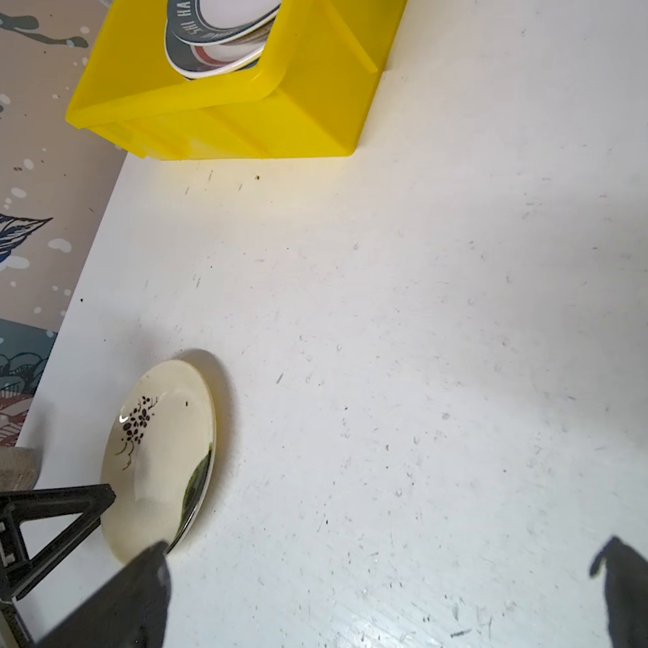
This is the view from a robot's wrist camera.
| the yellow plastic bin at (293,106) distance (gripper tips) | 10.7 in |
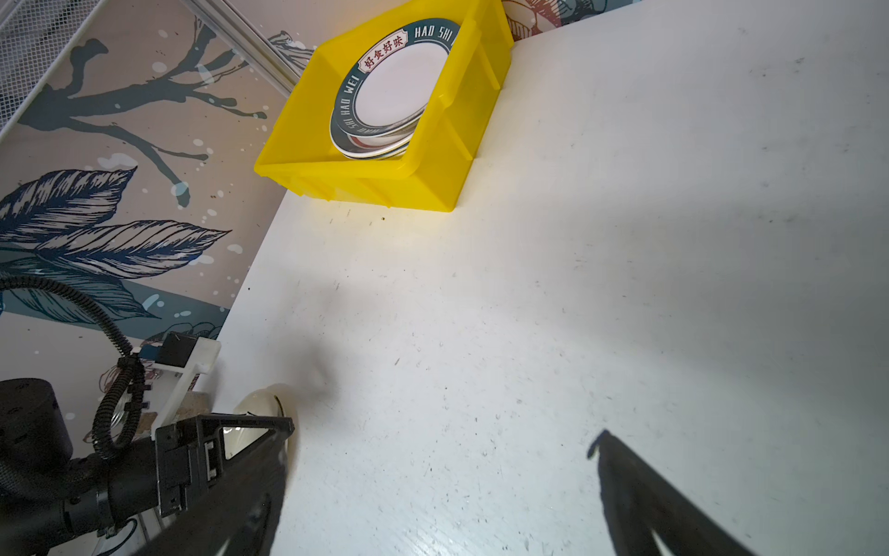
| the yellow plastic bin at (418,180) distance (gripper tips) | 10.1 in |
